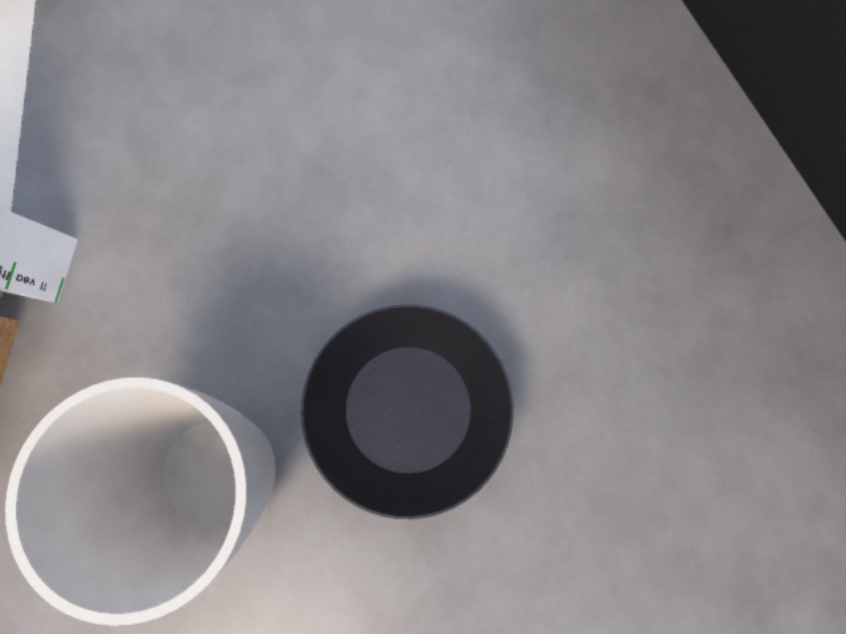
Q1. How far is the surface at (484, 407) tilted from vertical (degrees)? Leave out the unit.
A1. 41

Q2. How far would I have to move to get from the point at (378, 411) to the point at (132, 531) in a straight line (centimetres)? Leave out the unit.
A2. 14.0

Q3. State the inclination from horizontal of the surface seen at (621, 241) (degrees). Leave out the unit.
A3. 0

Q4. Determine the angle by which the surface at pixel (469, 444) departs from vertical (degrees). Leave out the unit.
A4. 44

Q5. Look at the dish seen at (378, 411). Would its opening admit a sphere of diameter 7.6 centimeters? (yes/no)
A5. yes

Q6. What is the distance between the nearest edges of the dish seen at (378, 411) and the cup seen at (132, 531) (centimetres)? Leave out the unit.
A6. 1.9

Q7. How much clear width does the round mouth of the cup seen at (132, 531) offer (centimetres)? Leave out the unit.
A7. 8.7

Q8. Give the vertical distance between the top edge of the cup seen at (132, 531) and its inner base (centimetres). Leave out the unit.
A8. 10.5

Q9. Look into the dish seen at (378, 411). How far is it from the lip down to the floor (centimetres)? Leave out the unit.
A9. 2.7

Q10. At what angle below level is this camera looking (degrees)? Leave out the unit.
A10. 81

